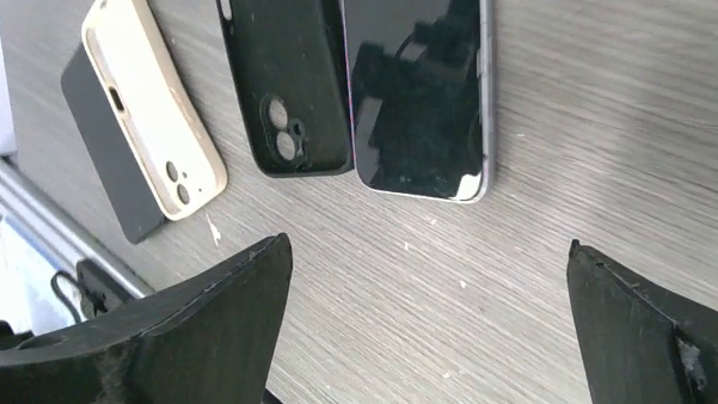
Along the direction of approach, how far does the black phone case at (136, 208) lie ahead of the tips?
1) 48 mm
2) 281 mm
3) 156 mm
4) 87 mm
3
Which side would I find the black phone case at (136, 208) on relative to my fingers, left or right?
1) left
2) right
1
